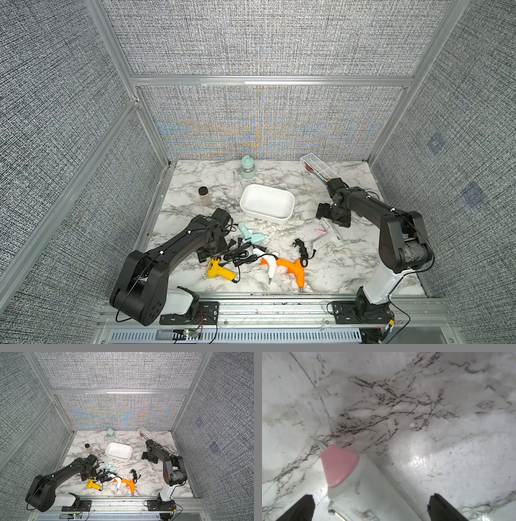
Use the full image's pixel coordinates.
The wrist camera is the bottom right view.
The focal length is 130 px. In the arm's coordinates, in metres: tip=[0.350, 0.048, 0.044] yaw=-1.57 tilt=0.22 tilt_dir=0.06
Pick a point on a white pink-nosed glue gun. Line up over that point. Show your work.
White pink-nosed glue gun: pixel (371, 507)
Where the gripper would land: (372, 503)
Offset right in the image ≈ -0.001 m
Offset up in the image ≈ 0.001 m
Image right, in the arm's axes = (cos(yaw), sin(yaw)) = (cos(-1.57), sin(-1.57)) = (0.001, -1.000)
Image up, in the arm's axes = (-sin(yaw), cos(yaw)) = (1.000, 0.001)
Move = offset right × image right + offset up × image up = -0.001 × (0.001, -1.000) + 0.001 × (1.000, 0.001) = (0.001, 0.001) m
Goal = tip + move = (0.350, 0.048) + (0.001, 0.001) = (0.351, 0.049) m
Distance to move = √(0.001² + 0.001²) = 0.001 m
Lined up to begin with (within 0.02 m)? 0.001 < 0.02, so yes
